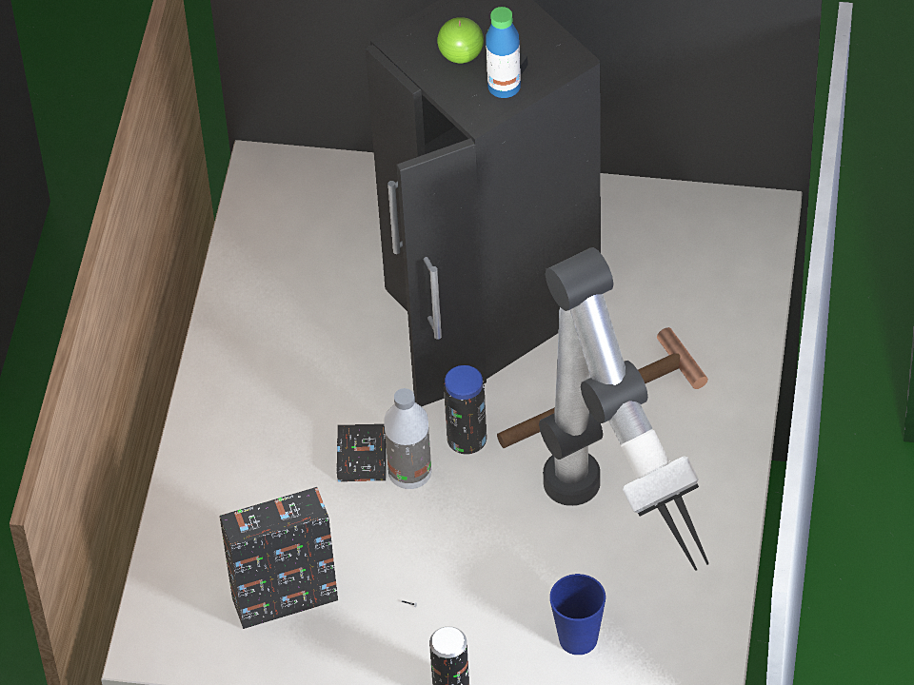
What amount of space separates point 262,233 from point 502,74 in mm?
762

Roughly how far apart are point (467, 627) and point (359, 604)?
0.165m

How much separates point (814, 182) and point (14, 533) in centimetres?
226.3

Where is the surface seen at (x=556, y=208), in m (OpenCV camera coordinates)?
(0.148, -0.199, 5.224)

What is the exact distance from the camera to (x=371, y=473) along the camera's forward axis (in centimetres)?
528.4

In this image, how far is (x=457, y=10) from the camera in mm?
5120

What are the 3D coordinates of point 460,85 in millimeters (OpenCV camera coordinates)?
(5, -368, 5031)

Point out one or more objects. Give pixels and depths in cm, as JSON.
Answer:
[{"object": "bottle", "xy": [407, 441], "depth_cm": 519.4}]

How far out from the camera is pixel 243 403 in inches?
212.53

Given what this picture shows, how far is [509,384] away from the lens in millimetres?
5403

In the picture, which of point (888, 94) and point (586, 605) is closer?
point (586, 605)

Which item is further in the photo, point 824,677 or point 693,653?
point 824,677

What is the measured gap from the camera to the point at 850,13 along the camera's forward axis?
5.276 m

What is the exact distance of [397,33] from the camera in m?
5.096

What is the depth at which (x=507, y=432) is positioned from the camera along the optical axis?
531.6 centimetres

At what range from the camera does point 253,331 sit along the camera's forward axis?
548.4 cm

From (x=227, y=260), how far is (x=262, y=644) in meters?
0.729

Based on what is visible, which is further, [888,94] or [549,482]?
[888,94]
